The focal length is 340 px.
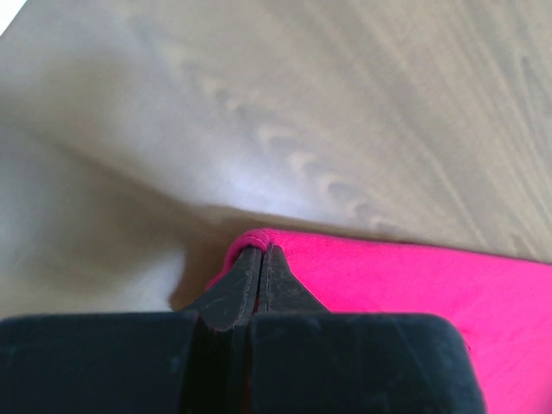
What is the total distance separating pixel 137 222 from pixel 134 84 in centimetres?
5.4

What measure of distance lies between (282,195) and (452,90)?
137mm

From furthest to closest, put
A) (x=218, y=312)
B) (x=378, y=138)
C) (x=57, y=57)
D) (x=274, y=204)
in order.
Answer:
(x=378, y=138) > (x=274, y=204) > (x=57, y=57) > (x=218, y=312)

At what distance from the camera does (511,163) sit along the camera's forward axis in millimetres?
275

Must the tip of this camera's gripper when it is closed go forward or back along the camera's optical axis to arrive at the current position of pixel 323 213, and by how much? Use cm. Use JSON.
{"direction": "forward", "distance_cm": 3.8}

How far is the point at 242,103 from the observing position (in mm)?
149

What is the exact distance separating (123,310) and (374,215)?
0.147m

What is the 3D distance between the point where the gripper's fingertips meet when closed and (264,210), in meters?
0.025

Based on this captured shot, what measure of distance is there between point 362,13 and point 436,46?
6.1 cm

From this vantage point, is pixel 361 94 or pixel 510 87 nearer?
pixel 361 94

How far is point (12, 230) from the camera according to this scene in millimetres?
118

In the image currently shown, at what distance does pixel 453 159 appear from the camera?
234 millimetres

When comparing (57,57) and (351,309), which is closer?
(57,57)

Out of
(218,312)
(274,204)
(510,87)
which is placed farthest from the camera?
(510,87)

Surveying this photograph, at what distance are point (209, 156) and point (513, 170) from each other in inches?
10.35

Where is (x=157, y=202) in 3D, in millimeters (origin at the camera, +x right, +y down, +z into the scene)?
(-51, -4, 141)

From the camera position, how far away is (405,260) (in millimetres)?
228

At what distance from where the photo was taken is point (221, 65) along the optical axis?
0.140 metres

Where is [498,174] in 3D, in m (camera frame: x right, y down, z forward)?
(0.176, -0.030, 0.269)

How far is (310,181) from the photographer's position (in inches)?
6.99

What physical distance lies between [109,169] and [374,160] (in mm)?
140

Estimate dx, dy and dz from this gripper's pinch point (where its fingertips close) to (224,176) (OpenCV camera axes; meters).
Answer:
(-0.019, -0.032, 0.004)

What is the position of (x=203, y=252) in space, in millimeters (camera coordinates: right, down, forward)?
(-35, 19, 158)

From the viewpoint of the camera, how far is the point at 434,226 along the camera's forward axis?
0.798ft

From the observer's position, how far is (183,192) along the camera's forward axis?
0.146 m

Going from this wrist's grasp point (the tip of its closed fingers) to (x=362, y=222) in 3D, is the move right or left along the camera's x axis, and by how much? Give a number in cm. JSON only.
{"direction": "right", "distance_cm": 5.7}
